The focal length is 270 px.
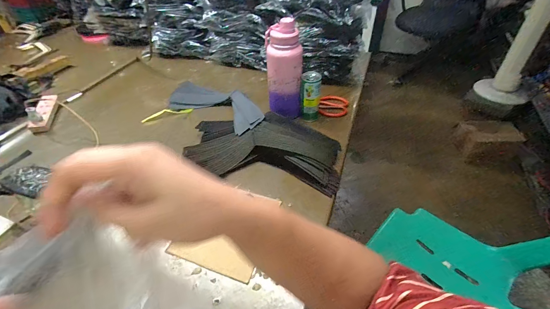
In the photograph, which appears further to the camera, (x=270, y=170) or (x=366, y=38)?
(x=366, y=38)

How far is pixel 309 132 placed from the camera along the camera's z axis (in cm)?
66.2

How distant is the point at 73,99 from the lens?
2.758 feet

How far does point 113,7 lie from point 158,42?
0.199 m

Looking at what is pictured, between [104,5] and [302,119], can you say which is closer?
[302,119]

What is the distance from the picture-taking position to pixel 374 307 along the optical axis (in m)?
0.257

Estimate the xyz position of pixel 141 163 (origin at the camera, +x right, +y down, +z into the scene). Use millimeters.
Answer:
(-82, 5, 168)

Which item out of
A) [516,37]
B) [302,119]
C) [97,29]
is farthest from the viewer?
[516,37]

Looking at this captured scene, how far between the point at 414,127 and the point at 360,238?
650 millimetres

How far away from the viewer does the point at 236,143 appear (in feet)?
2.065

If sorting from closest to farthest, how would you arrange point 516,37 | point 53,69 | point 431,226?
point 431,226 < point 53,69 < point 516,37

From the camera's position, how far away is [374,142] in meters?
1.636

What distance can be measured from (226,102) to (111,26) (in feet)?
2.302

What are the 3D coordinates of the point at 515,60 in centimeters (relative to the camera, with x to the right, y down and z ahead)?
(149.0, -58.0, 168.6)

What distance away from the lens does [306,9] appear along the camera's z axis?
0.740m

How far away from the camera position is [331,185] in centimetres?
57.0

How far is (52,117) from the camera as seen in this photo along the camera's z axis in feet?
2.508

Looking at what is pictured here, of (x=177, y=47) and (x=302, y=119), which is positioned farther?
(x=177, y=47)

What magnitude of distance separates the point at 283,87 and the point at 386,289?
1.711 ft

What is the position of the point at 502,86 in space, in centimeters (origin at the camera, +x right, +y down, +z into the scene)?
(143.2, -42.5, 171.2)

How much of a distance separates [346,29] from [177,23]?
0.595 m

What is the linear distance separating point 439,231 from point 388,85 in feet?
5.638

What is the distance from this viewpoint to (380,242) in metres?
0.877
